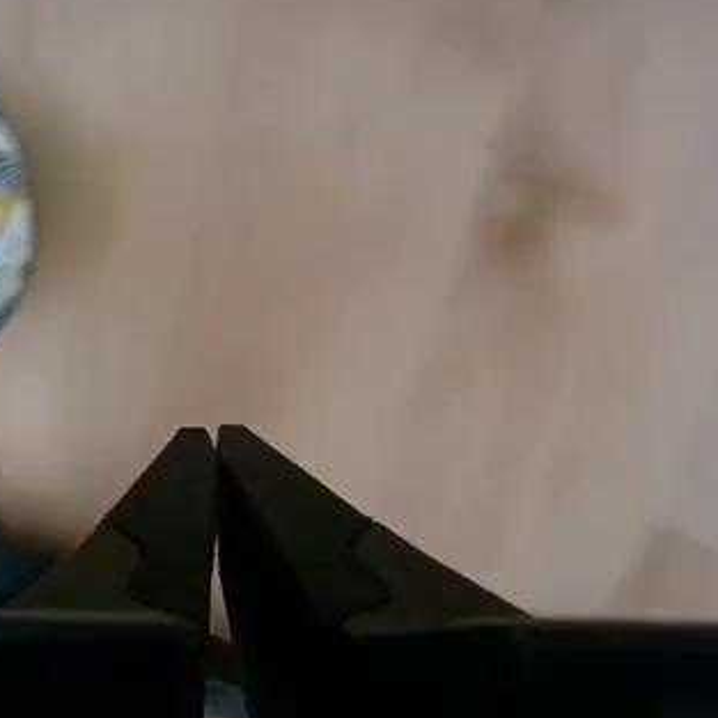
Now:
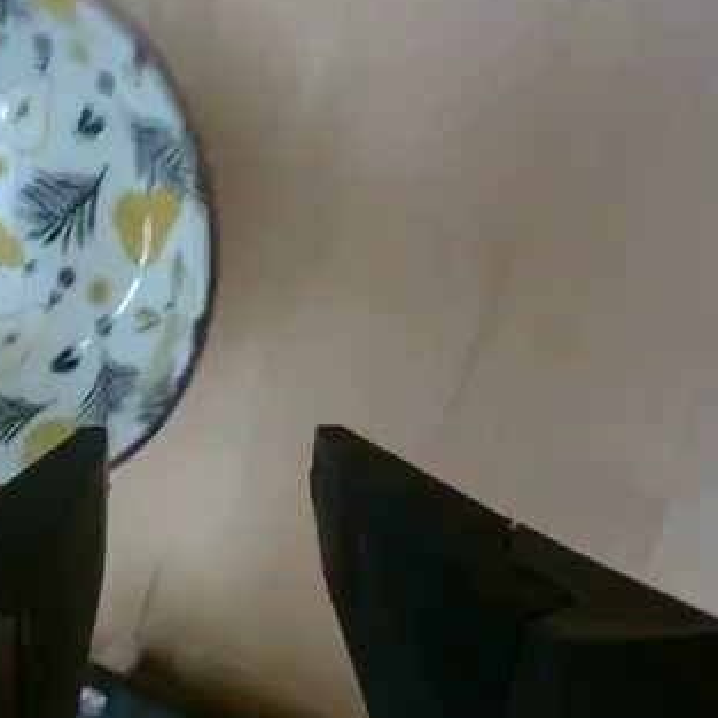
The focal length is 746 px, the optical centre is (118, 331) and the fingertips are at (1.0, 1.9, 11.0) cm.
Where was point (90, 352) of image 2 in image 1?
out of view
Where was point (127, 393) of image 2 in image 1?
out of view
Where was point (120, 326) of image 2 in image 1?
out of view
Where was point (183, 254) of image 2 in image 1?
[17, 234]
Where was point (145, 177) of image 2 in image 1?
out of view
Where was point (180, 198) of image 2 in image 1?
[16, 200]
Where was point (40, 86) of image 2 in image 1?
out of view
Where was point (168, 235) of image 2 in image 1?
[7, 222]
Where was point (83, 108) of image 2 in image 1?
out of view
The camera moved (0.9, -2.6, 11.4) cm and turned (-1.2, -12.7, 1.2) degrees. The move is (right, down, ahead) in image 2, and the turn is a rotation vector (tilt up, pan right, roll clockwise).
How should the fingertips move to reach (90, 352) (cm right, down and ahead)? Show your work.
Match in image 1: out of view, so can't triangulate
Estimated depth ~ 20.2 cm
Right of the camera = (x - centre x) * depth / focal length = (90 - 118) * 20.2 / 746 = -0.8 cm
Down from the camera = (y - centre y) * depth / focal length = (352 - 331) * 20.2 / 746 = 0.6 cm
Offset = (right, down, depth) - fingertips = (-0.8, 0.6, 20.2) - (1.0, 1.9, 11.0) = (-1.8, -1.3, 9.2) cm
Is that point where the fingertips would close? no
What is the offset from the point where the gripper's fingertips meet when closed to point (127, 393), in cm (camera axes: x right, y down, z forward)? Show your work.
Match in image 1: out of view, so can't triangulate
Estimated depth ~ 18.3 cm
Right of the camera = (x - centre x) * depth / focal length = (127 - 118) * 18.3 / 746 = 0.2 cm
Down from the camera = (y - centre y) * depth / focal length = (393 - 331) * 18.3 / 746 = 1.5 cm
Offset = (right, down, depth) - fingertips = (0.2, 1.5, 18.3) - (1.0, 1.9, 11.0) = (-0.8, -0.4, 7.3) cm
Is that point where the fingertips would close? no
